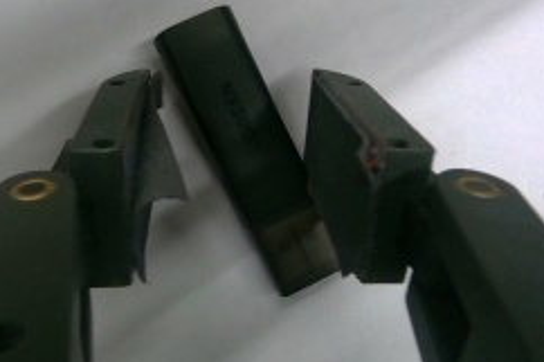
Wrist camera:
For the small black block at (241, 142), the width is 1.7 centimeters.
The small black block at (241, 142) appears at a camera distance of 10.6 centimeters.
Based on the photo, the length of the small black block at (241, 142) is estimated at 6.2 centimeters.
